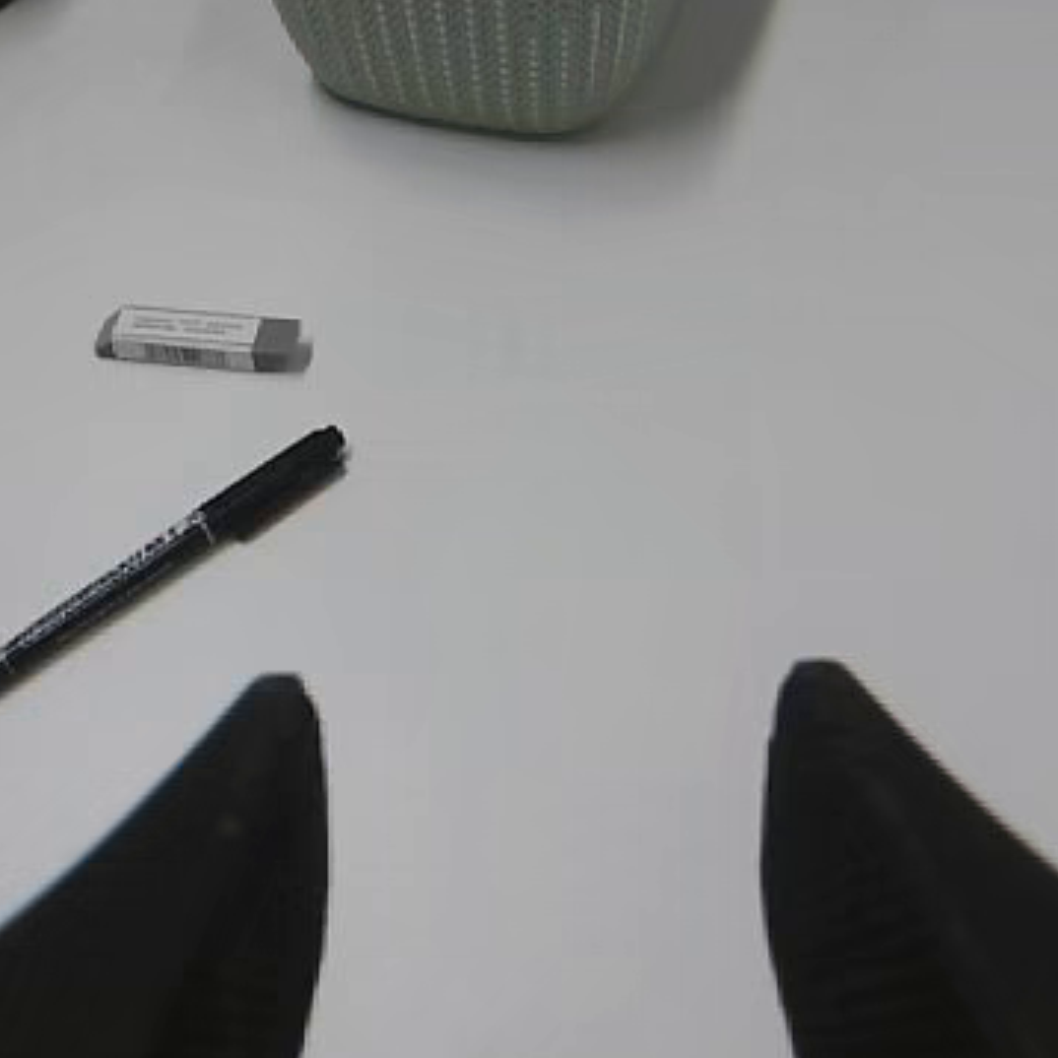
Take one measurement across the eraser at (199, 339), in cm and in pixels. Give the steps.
Actual size: about 6.1 cm
Endpoints: (103, 331), (300, 348)
Size in pixels = sqrt((300 - 103)^2 + (348 - 331)^2) = 198 px
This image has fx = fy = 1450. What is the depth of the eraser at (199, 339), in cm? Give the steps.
Depth = focal length * actual size / size in pixels = 1450 * 6.1 / 198 = 44.7 cm
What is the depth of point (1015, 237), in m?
0.478
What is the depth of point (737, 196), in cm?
49.3
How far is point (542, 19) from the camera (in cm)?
46.2
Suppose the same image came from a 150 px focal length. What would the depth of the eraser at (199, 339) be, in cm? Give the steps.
Depth = focal length * actual size / size in pixels = 150 * 6.1 / 198 = 4.6 cm
